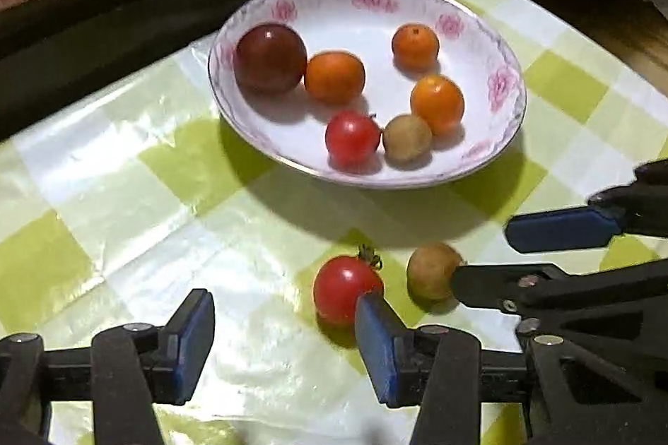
- If y grows downward from the top of the photo, does the dark red round fruit seen at (271, 58) have a bigger y than the brown fruit seen at (432, 265)?
- no
- If the picture were rotated 270 degrees clockwise, would the brown fruit seen at (432, 265) appear above or below the dark red round fruit seen at (271, 58)?
- above
- In the camera's view, which way would the brown fruit seen at (432, 265) need to slide to line up with the dark red round fruit seen at (271, 58): left or right?
- left
- Would a line sliding down from the top of the photo reach the dark red round fruit seen at (271, 58) before the brown fruit seen at (432, 265)?
- yes
